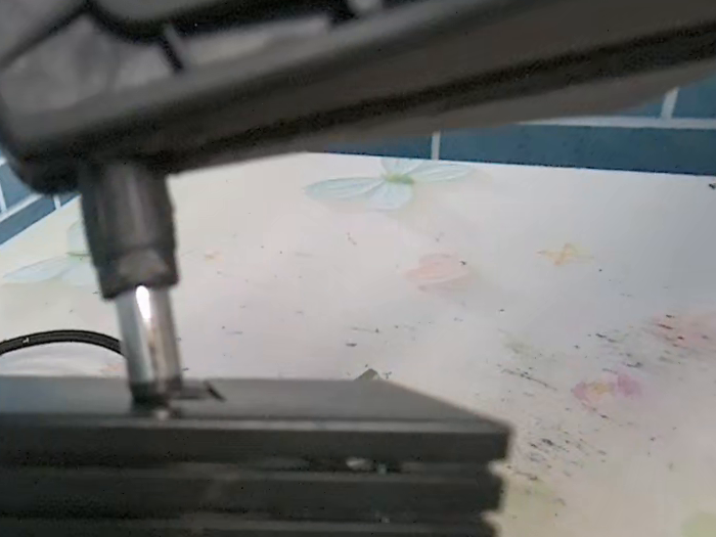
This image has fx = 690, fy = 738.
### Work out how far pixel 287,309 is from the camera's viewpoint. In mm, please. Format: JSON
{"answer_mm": 431}

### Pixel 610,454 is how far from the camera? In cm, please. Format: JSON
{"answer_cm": 32.6}

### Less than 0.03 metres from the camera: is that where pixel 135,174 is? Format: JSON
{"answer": false}

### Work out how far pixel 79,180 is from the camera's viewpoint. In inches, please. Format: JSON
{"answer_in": 2.4}

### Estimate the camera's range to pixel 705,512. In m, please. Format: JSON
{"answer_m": 0.301}

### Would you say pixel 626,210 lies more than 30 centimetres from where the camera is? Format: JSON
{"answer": true}

